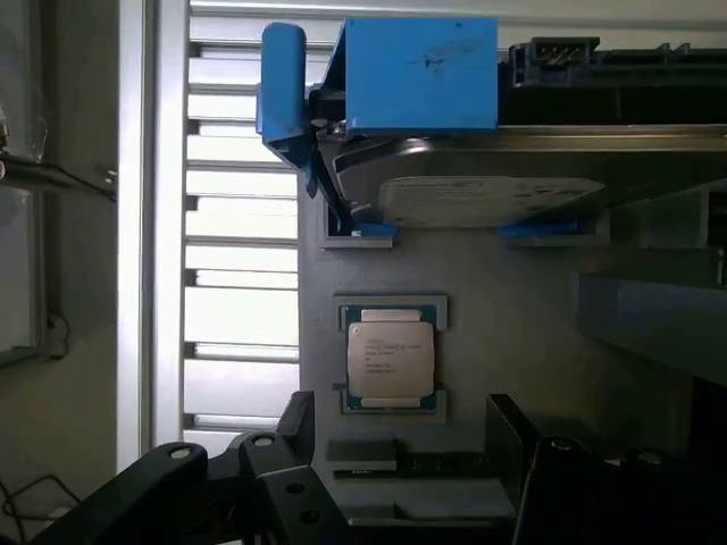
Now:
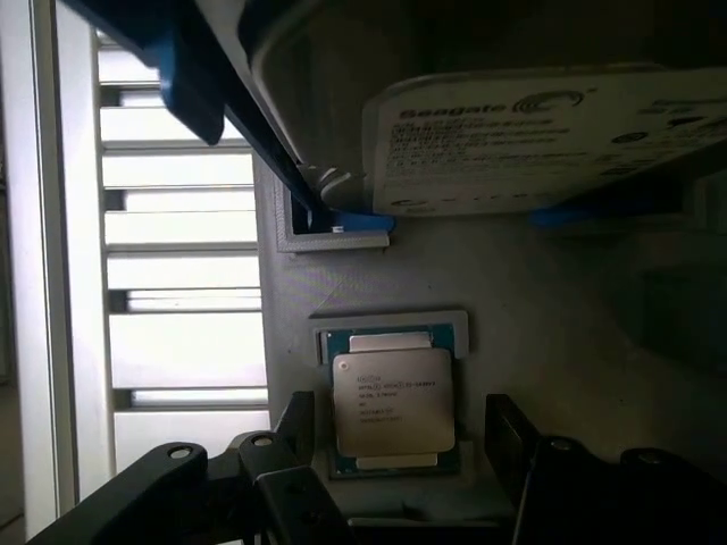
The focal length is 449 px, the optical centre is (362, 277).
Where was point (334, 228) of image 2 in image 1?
[354, 232]
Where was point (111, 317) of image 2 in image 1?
[187, 289]
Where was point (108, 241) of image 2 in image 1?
[187, 233]
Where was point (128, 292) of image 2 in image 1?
[198, 271]
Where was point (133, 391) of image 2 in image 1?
[198, 343]
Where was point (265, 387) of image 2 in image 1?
[297, 347]
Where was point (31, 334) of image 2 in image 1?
[127, 298]
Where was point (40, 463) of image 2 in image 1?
[129, 394]
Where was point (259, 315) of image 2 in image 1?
[295, 292]
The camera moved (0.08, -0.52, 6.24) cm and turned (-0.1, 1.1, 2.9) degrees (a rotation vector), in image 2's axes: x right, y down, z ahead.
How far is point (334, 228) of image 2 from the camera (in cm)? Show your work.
Same point in image 1: (354, 232)
Lens distortion: small
Corrected for the turn = (354, 232) rotated by (0.1, -1.1, -2.9) degrees = (343, 232)
Parallax in x = 343 − 334 = 9 px, too small to triangulate
Depth ≈ 16.0 cm
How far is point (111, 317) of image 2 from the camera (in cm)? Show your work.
Same point in image 1: (187, 289)
Lens distortion: small
Corrected for the turn = (187, 289) rotated by (0.1, -1.1, -2.9) degrees = (178, 297)
Parallax in x = 178 − 111 = 67 px
Pixels from centre = 178 − 362 = -184 px
Depth = (focal length × move right − pixels from centre × move ahead) ÷ parallax = (449 × 0.08 − (-184) × 6.24) ÷ 67 = (35.92 − (-1148.16)) ÷ 67 = 1184.08 ÷ 67 = 17.7 cm
